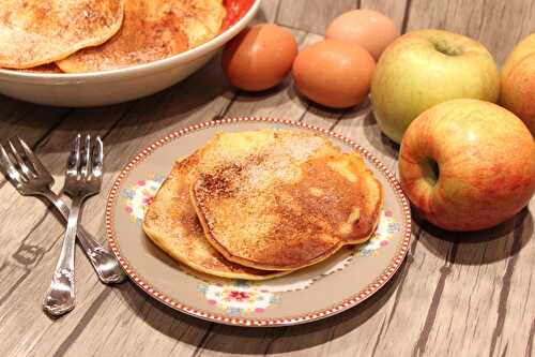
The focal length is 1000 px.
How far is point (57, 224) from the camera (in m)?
0.616
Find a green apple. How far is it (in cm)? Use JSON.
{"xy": [429, 76], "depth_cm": 63.8}
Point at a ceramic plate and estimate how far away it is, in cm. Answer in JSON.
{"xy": [241, 294], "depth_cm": 55.1}
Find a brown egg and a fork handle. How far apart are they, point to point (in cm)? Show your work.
Brown egg: pixel (334, 73), depth: about 69.2 cm
Fork handle: pixel (64, 269), depth: about 57.9 cm
Offset in the image plane: about 20.7 cm
Depth offset = 69.2 - 57.9 = 11.3 cm
Straight-line distance = sqrt(offset in the image plane^2 + depth offset^2) = sqrt(20.7^2 + 11.3^2) = 23.6 cm
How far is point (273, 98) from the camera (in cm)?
73.7
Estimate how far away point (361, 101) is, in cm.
71.1
